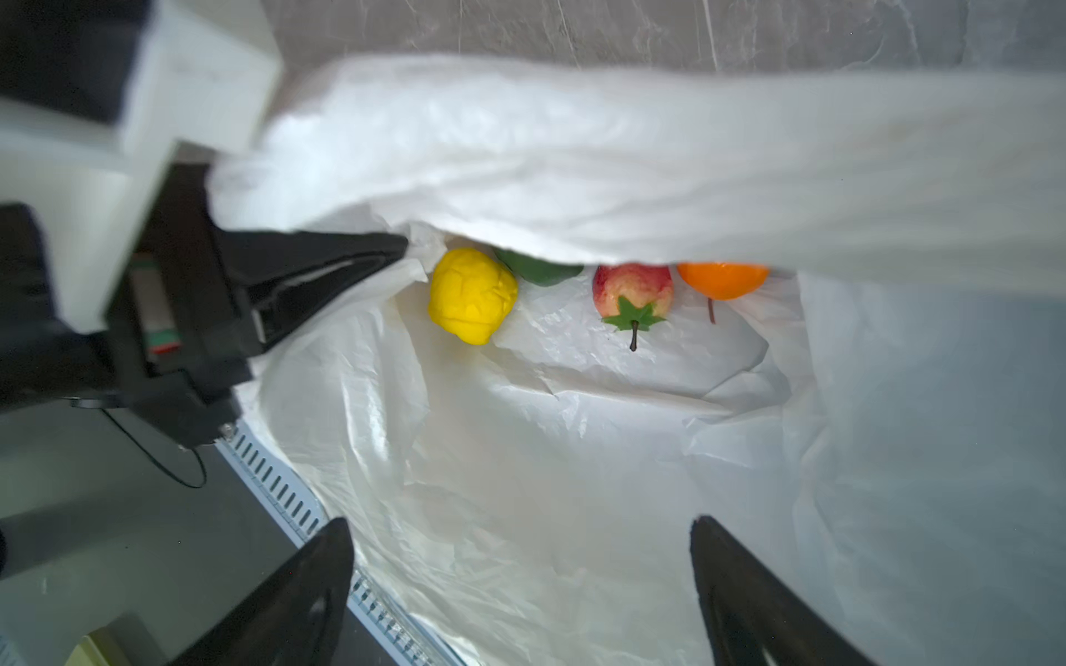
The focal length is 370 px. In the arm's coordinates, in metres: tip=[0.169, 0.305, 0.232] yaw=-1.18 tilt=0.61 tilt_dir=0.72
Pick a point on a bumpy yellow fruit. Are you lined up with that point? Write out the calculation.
Bumpy yellow fruit: at (473, 303)
Going straight down, the gripper lands at: (582, 425)
Offset right in the image: about -0.077 m
Offset up in the image: about 0.087 m
Image right, in the arm's axes = (cos(yaw), sin(yaw)) = (cos(-1.18), sin(-1.18)) = (0.381, -0.925)
Image up, in the arm's axes = (-sin(yaw), cos(yaw)) = (0.925, 0.381)
Move = offset right * image right + offset up * image up = -0.077 * (0.381, -0.925) + 0.087 * (0.925, 0.381) = (0.051, 0.104) m
Target = tip + move = (0.169, 0.305) + (0.051, 0.104) = (0.220, 0.409) m
Distance to move = sqrt(0.051^2 + 0.104^2) = 0.116 m
Lined up (within 0.02 m)? 0.116 >= 0.02, so no
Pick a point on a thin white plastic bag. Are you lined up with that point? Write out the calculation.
Thin white plastic bag: at (577, 460)
Going straight down, the gripper lands at: (582, 425)
Offset right in the image: about -0.004 m
Offset up in the image: about -0.028 m
Image right, in the arm's axes = (cos(yaw), sin(yaw)) = (cos(-1.18), sin(-1.18)) = (0.381, -0.925)
Image up, in the arm's axes = (-sin(yaw), cos(yaw)) = (0.925, 0.381)
Move = offset right * image right + offset up * image up = -0.004 * (0.381, -0.925) + (-0.028) * (0.925, 0.381) = (-0.027, -0.007) m
Target = tip + move = (0.169, 0.305) + (-0.027, -0.007) = (0.142, 0.298) m
Distance to move = sqrt((-0.027)^2 + (-0.007)^2) = 0.028 m
Lined up (within 0.02 m)? 0.028 >= 0.02, so no
